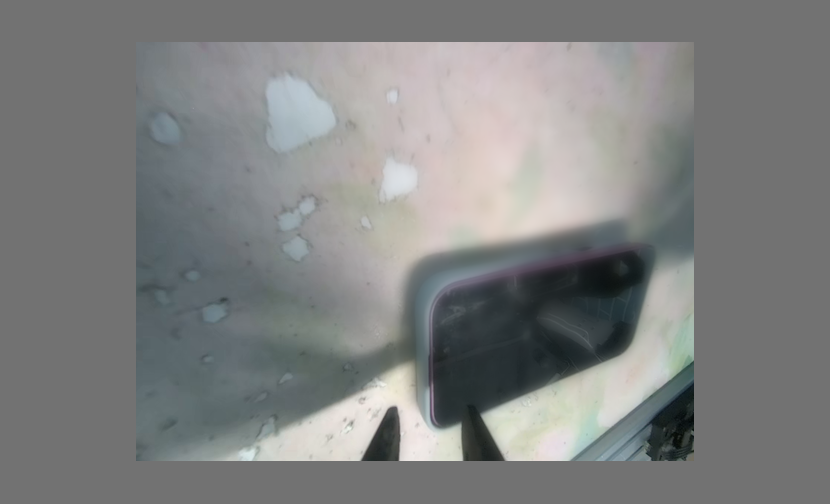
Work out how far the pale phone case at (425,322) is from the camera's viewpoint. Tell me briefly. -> Estimated at 9.7 cm.
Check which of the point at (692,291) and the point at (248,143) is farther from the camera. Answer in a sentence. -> That's the point at (692,291).
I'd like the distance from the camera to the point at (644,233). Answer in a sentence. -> The camera is 16.5 cm from the point at (644,233).
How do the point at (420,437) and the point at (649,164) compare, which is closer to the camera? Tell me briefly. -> The point at (420,437), by the look of it.
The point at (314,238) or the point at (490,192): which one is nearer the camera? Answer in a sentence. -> The closer one is the point at (314,238).
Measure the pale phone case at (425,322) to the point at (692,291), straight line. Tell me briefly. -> Approximately 28.5 cm.
